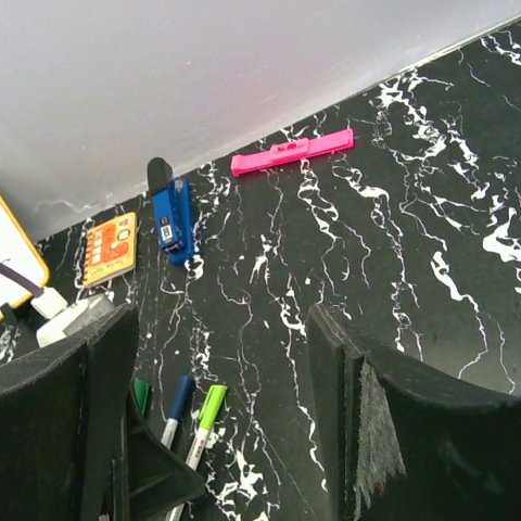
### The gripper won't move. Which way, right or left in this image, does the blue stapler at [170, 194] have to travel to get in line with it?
right

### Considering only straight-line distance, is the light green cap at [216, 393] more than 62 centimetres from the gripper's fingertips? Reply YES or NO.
NO.

